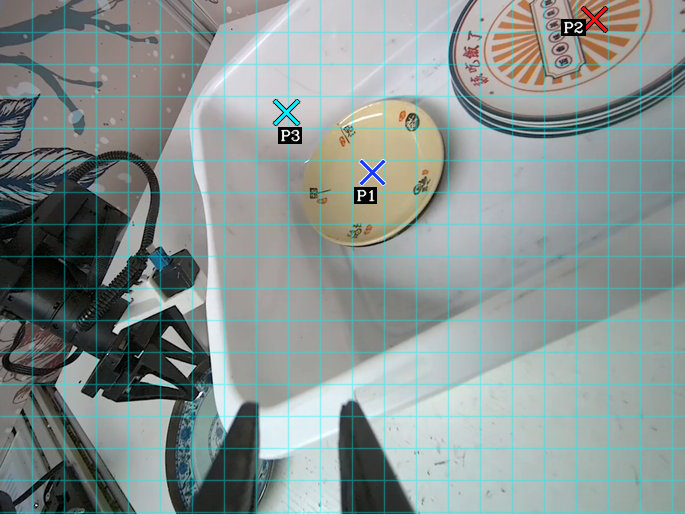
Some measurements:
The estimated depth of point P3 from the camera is 406 millimetres.
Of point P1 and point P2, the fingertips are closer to point P1.
